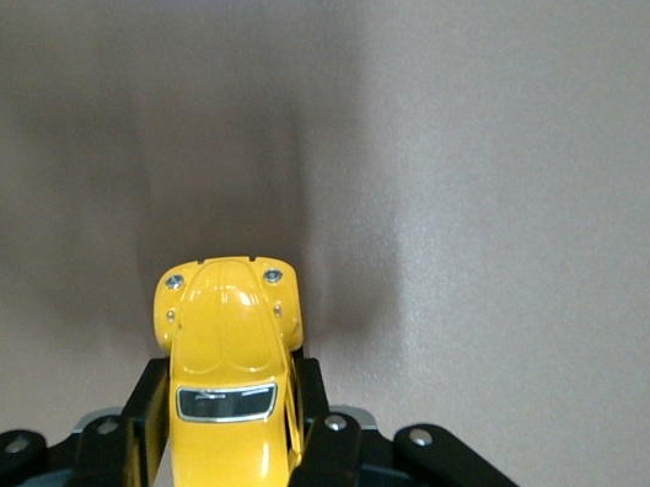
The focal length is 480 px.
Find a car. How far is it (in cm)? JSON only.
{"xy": [229, 328], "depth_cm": 13.1}
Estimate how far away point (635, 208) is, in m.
0.151
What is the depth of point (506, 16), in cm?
14.6
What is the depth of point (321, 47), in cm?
15.3
